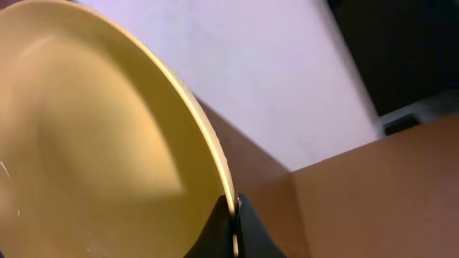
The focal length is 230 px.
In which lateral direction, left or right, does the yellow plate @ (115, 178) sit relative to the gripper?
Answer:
Left, as far as I can tell.
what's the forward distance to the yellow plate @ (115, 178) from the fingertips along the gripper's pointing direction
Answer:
Roughly 2.8 cm ahead of the tips.
